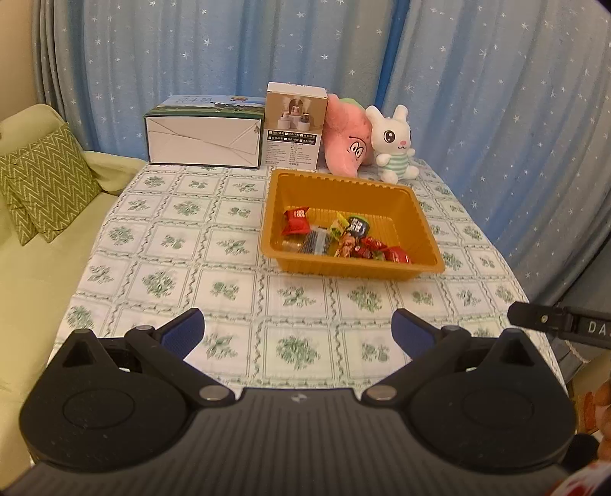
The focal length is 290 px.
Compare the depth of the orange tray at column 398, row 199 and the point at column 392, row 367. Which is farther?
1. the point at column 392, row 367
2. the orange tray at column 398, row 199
2
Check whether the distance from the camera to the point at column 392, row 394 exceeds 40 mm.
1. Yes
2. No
1
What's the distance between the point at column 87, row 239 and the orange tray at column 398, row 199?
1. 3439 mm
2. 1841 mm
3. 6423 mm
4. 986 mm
4
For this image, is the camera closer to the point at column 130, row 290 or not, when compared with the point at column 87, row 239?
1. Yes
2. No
1
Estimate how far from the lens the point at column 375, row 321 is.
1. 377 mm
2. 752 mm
1
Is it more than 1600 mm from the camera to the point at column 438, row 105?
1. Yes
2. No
2
